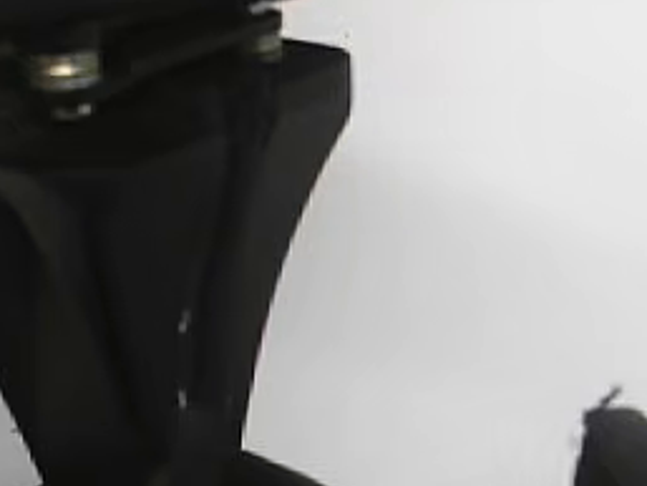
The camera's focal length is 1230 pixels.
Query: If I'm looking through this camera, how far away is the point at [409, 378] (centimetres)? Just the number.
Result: 33.9
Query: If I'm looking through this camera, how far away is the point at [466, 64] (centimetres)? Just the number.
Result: 38.0
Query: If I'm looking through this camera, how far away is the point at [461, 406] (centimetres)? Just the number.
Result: 34.6
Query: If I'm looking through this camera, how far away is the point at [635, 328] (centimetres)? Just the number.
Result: 38.8
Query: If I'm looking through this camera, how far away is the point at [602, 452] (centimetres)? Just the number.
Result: 10.6
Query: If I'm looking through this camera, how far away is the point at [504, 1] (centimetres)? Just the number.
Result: 39.6
